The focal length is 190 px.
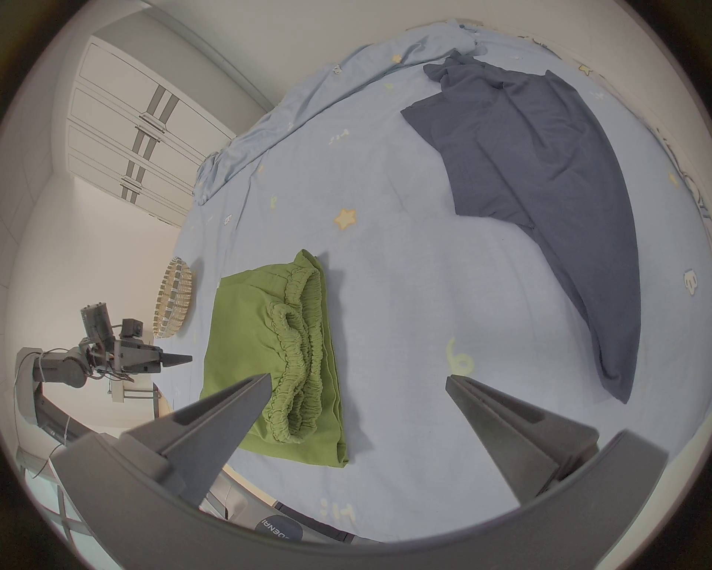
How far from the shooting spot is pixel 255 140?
22.34 inches

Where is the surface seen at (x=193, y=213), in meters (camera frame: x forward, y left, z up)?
(0.882, 0.964, 0.426)

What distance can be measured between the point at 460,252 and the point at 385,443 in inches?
8.23

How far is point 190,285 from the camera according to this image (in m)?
0.473

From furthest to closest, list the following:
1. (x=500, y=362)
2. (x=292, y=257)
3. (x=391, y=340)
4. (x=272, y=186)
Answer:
(x=272, y=186)
(x=292, y=257)
(x=391, y=340)
(x=500, y=362)

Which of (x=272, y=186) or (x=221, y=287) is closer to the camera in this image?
(x=221, y=287)

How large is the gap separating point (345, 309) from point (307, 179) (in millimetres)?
284

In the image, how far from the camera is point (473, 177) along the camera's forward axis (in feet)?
0.611

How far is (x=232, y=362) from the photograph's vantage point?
244mm

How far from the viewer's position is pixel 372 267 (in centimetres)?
22.5

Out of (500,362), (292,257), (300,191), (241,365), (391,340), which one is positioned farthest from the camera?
(300,191)

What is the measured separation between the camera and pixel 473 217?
0.183 meters

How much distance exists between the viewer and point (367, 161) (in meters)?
0.285

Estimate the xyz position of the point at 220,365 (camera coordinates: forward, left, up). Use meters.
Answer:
(0.245, 0.210, -0.124)

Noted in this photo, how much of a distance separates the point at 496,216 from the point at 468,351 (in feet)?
0.458

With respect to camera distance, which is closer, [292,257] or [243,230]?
[292,257]

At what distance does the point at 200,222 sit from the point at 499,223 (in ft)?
3.369

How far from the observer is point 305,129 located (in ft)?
1.490

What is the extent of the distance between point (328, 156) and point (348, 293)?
0.298 m

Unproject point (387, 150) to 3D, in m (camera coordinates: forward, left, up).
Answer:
(0.274, -0.052, 0.221)

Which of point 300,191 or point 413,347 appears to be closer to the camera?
point 413,347

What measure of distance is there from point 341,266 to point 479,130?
10.92 inches

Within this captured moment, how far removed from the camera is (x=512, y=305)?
144mm
